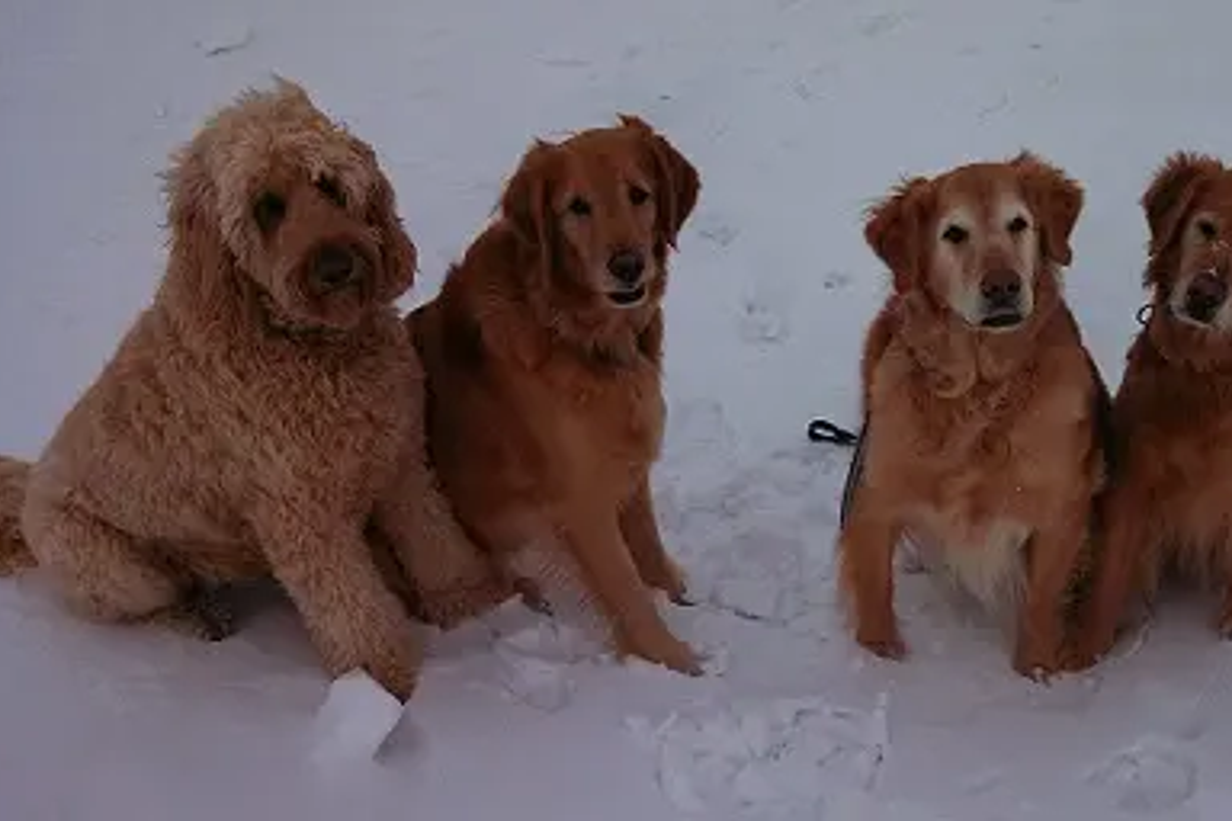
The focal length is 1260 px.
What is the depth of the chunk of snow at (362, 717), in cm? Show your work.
Opposite edges: (378, 682), (317, 765)
Physical span ≈ 25.1 cm
Apparent span = sqrt((378 - 317)^2 + (765 - 682)^2) = 103 px
Depth = focal length * physical span / apparent span = 1260 * 25.1 / 103 = 307.0 cm
